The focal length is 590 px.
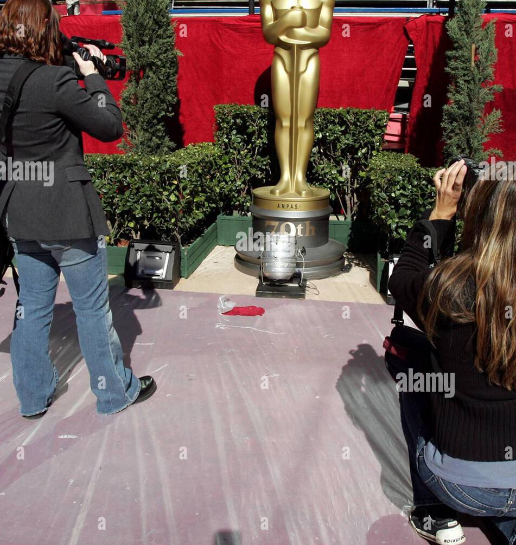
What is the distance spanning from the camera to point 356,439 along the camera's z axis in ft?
9.86

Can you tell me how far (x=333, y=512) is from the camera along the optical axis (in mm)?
2503

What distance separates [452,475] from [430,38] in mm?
5939

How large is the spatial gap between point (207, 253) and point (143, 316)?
6.20ft

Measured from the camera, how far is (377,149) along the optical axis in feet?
21.7

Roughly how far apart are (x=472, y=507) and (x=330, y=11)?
479 cm

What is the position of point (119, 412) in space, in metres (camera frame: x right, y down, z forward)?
(-0.76, 0.77, 3.23)

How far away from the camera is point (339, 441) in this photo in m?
2.99

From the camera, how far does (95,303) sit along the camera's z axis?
2906 millimetres

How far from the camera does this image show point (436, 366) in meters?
2.02

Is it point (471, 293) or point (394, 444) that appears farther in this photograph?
point (394, 444)

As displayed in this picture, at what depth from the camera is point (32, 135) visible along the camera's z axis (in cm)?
261

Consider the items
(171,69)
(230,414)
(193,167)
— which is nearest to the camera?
(230,414)

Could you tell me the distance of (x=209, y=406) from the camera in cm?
330

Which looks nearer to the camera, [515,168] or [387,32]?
[515,168]

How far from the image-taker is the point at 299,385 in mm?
3523

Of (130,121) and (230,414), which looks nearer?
(230,414)

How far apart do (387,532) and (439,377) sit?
2.65 feet

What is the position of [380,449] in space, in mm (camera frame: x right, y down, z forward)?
(611, 882, 2920)

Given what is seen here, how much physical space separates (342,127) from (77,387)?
14.3ft

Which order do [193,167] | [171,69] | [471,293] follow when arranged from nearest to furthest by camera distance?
[471,293] → [193,167] → [171,69]

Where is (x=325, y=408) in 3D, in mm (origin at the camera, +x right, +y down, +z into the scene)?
(380, 760, 3281)

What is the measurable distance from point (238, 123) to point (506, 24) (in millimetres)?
3222
